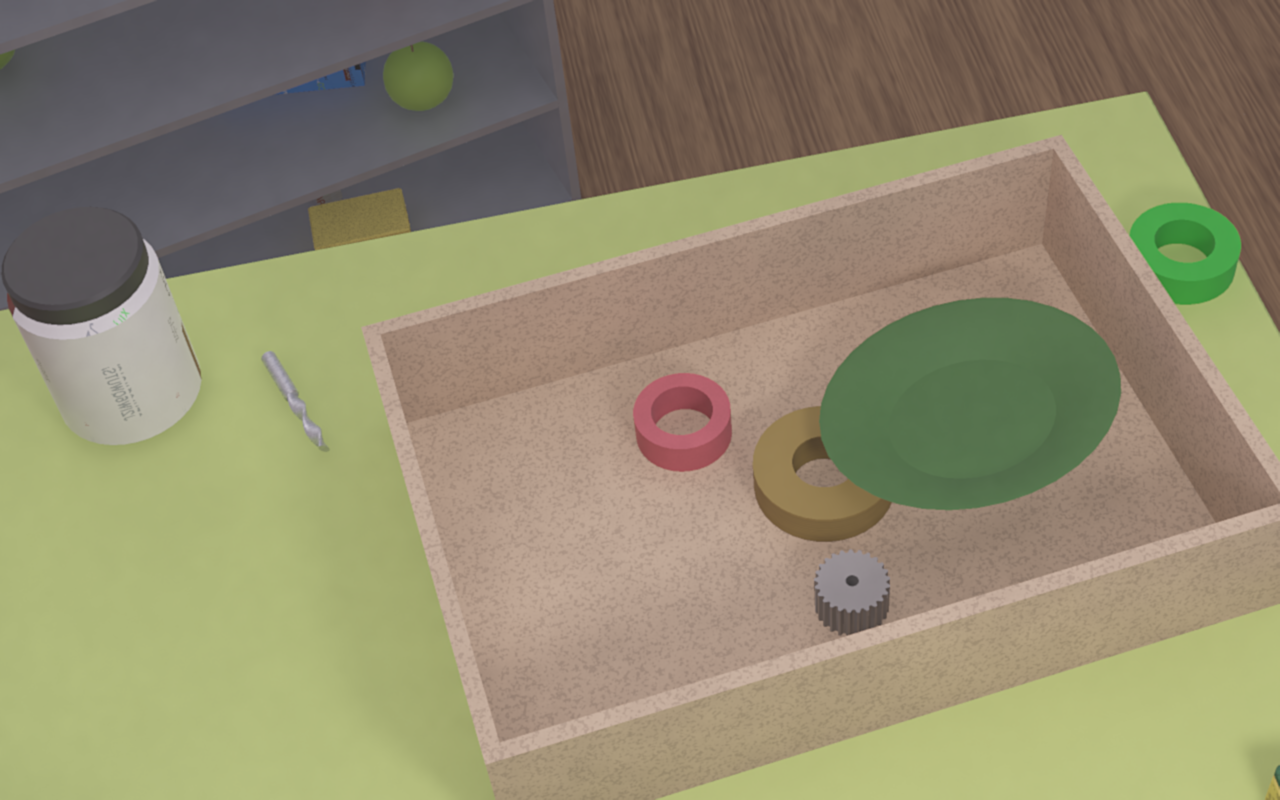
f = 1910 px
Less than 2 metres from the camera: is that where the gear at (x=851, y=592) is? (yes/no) Yes.
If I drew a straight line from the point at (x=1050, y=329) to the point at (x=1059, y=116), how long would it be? Roughly 0.215 metres.
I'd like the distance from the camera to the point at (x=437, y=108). The point at (x=437, y=108) sits about 2.029 metres away.
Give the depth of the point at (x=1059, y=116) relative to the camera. Roughly 1.126 metres from the viewpoint.
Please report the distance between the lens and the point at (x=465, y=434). It's roughly 1.005 metres from the lens.
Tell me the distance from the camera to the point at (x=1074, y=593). Estimated at 0.840 metres.
